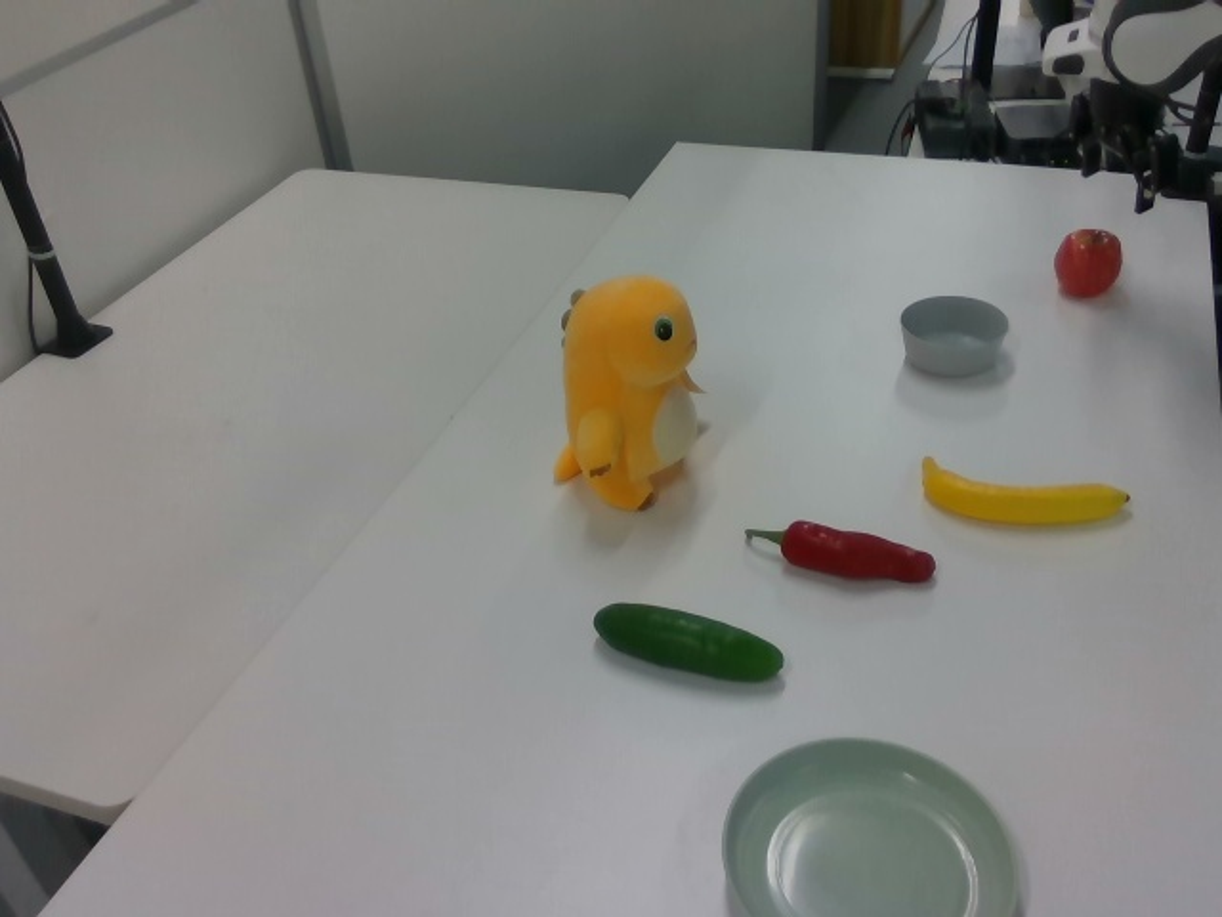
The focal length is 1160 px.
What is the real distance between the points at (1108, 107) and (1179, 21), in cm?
22.0
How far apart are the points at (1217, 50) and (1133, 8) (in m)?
0.085
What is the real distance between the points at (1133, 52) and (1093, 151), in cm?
30.6
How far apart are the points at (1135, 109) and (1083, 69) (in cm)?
7.3
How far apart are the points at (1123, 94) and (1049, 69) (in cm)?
8.1
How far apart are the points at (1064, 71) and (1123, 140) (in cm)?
11.2
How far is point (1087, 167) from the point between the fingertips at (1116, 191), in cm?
4.7
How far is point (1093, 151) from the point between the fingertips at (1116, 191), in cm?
5.5
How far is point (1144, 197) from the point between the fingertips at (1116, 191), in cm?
5.6
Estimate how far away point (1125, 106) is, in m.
1.248
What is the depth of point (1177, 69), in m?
1.069
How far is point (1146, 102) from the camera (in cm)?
124.4
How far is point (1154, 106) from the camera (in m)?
1.252
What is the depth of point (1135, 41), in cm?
107.5
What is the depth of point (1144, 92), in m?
1.234
